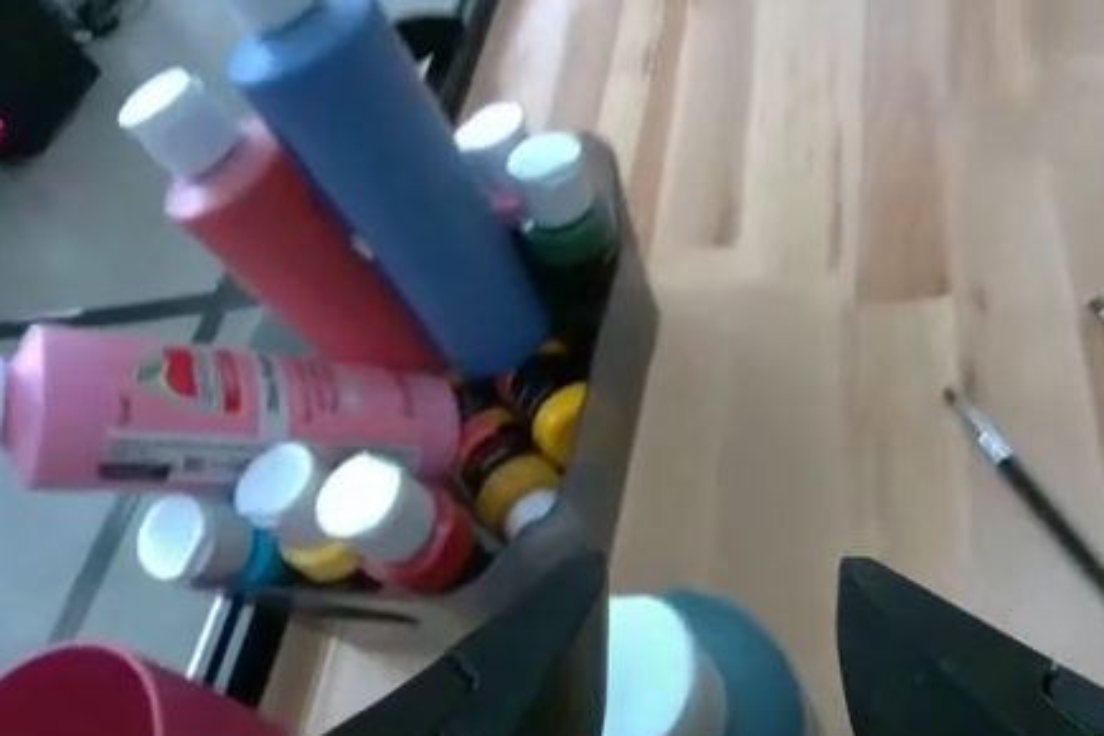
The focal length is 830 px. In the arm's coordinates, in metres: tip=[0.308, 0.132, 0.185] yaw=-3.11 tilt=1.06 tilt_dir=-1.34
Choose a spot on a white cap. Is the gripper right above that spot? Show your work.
White cap: pixel (666, 689)
Where the gripper would land: (786, 705)
Offset right in the picture ≈ -0.012 m
Offset up in the picture ≈ -0.006 m
Picture right, in the arm's axes = (cos(yaw), sin(yaw)) = (cos(-3.11), sin(-3.11)) = (-1.000, -0.032)
Picture up, in the arm's axes = (-sin(yaw), cos(yaw)) = (0.032, -1.000)
Move = offset right * picture right + offset up * picture up = -0.012 * (-1.000, -0.032) + (-0.006) * (0.032, -1.000) = (0.012, 0.006) m
Goal = tip + move = (0.308, 0.132) + (0.012, 0.006) = (0.320, 0.138) m
Length of the move = sqrt(0.012^2 + 0.006^2) = 0.013 m
Lined up (within 0.02 m)? 0.013 < 0.02, so yes
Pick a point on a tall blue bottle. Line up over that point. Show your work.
Tall blue bottle: pixel (323, 67)
Where the gripper would land: (786, 705)
Offset right in the picture ≈ -0.100 m
Offset up in the picture ≈ 0.176 m
Picture right, in the arm's axes = (cos(yaw), sin(yaw)) = (cos(-3.11), sin(-3.11)) = (-1.000, -0.032)
Picture up, in the arm's axes = (-sin(yaw), cos(yaw)) = (0.032, -1.000)
Move = offset right * picture right + offset up * picture up = -0.100 * (-1.000, -0.032) + 0.176 * (0.032, -1.000) = (0.106, -0.173) m
Goal = tip + move = (0.308, 0.132) + (0.106, -0.173) = (0.414, -0.041) m
Length of the move = sqrt(0.106^2 + (-0.173)^2) = 0.203 m
Already lined up (within 0.02 m)? 0.203 >= 0.02, so no
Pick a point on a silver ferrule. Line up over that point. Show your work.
Silver ferrule: pixel (983, 430)
Where the gripper would land: (786, 705)
Offset right in the picture ≈ 0.060 m
Offset up in the picture ≈ 0.140 m
Picture right, in the arm's axes = (cos(yaw), sin(yaw)) = (cos(-3.11), sin(-3.11)) = (-1.000, -0.032)
Picture up, in the arm's axes = (-sin(yaw), cos(yaw)) = (0.032, -1.000)
Move = offset right * picture right + offset up * picture up = 0.060 * (-1.000, -0.032) + 0.140 * (0.032, -1.000) = (-0.056, -0.142) m
Goal = tip + move = (0.308, 0.132) + (-0.056, -0.142) = (0.252, -0.010) m
Length of the move = sqrt((-0.056)^2 + (-0.142)^2) = 0.153 m
Already lined up (within 0.02 m)? 0.153 >= 0.02, so no
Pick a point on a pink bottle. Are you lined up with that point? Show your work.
Pink bottle: pixel (244, 204)
Where the gripper would land: (786, 705)
Offset right in the picture ≈ -0.152 m
Offset up in the picture ≈ 0.176 m
Picture right, in the arm's axes = (cos(yaw), sin(yaw)) = (cos(-3.11), sin(-3.11)) = (-1.000, -0.032)
Picture up, in the arm's axes = (-sin(yaw), cos(yaw)) = (0.032, -1.000)
Move = offset right * picture right + offset up * picture up = -0.152 * (-1.000, -0.032) + 0.176 * (0.032, -1.000) = (0.158, -0.171) m
Goal = tip + move = (0.308, 0.132) + (0.158, -0.171) = (0.466, -0.039) m
Length of the move = sqrt(0.158^2 + (-0.171)^2) = 0.233 m
Lined up (within 0.02 m)? 0.233 >= 0.02, so no
